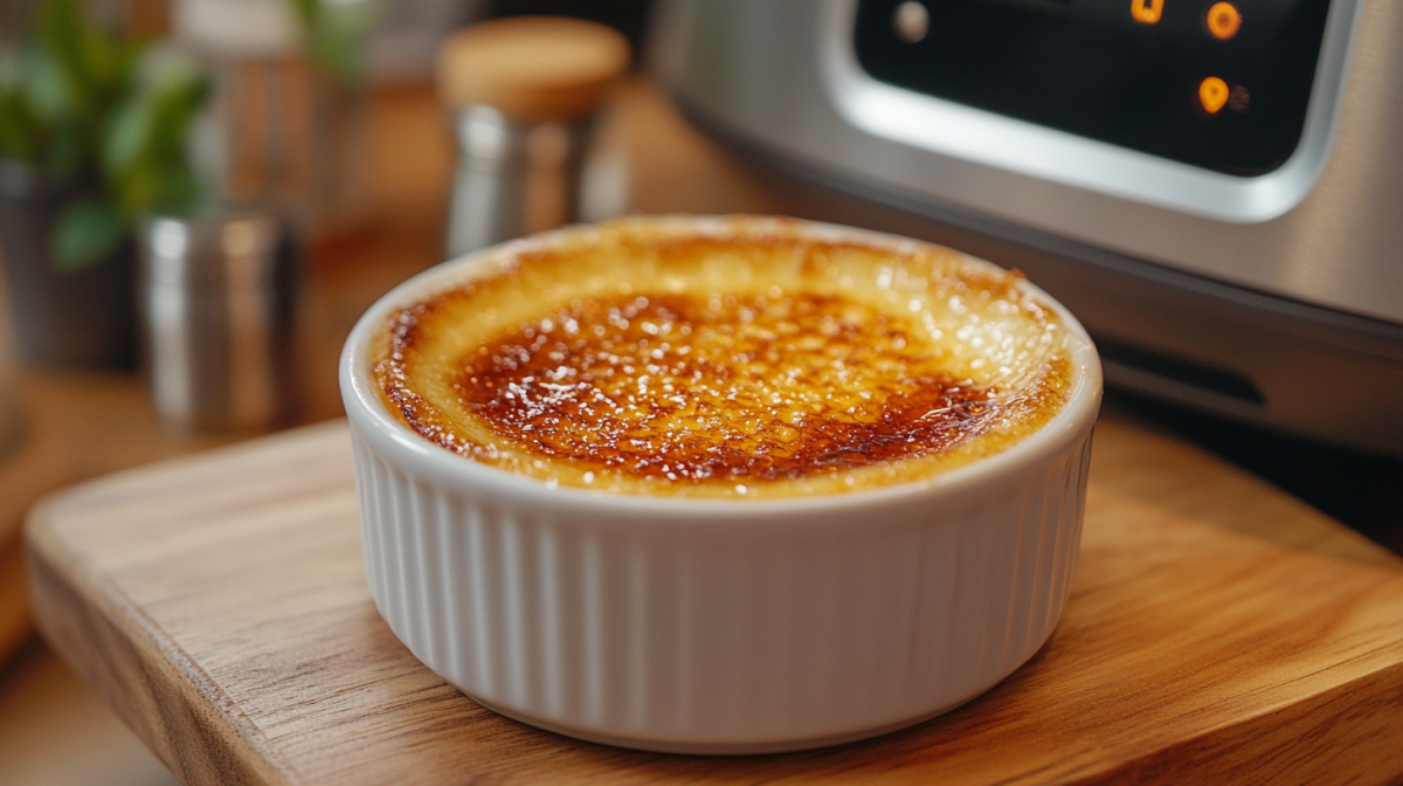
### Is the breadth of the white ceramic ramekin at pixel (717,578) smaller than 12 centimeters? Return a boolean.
true

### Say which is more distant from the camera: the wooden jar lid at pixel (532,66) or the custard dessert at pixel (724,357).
the wooden jar lid

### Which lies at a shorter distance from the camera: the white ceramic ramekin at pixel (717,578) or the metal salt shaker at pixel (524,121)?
the white ceramic ramekin

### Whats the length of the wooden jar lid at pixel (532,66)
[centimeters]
roughly 4.3 centimeters

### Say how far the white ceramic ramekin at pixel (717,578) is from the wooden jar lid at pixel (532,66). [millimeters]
roughly 216 millimeters

